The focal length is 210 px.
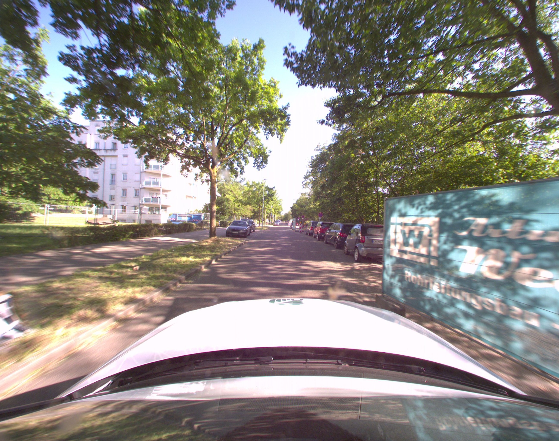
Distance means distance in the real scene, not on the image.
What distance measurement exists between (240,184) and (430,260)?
72405mm

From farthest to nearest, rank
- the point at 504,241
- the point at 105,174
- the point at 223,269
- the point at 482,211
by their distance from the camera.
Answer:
1. the point at 105,174
2. the point at 223,269
3. the point at 482,211
4. the point at 504,241

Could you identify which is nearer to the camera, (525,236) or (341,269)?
(525,236)

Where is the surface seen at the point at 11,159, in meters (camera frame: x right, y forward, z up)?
(-8.64, 6.65, 1.87)

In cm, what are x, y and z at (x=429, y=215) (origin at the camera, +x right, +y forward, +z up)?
(217, 312, 5)

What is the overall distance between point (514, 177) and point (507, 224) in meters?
10.1

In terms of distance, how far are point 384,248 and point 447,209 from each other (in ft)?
4.40

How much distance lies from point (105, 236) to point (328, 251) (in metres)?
11.6

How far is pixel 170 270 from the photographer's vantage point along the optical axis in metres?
5.85

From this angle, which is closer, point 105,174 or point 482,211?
point 482,211

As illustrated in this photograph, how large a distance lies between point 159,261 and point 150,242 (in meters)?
6.05

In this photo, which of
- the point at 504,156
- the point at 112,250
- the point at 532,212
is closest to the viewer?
the point at 532,212

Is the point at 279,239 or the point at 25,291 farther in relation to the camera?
the point at 279,239

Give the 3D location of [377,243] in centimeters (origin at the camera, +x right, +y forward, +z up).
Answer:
(343, 766, -87)

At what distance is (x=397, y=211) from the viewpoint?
3695 millimetres

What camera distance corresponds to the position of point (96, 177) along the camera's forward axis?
121 feet

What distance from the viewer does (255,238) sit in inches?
706

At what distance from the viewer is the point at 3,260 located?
632 cm

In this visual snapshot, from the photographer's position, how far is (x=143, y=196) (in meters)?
35.6

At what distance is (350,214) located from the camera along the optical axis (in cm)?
2713

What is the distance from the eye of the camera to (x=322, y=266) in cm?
706

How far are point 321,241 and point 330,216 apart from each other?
1447 centimetres

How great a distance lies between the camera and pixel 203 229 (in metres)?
25.1
